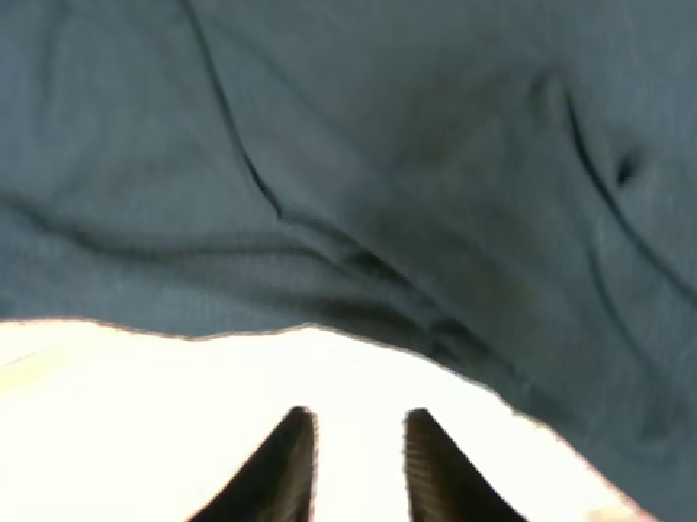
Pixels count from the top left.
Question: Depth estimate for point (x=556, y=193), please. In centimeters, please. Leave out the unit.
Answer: 17.9

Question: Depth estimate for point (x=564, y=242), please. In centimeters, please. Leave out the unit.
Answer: 18.3

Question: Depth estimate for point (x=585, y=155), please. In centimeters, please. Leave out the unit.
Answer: 17.5

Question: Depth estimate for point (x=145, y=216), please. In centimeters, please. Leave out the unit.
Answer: 19.6

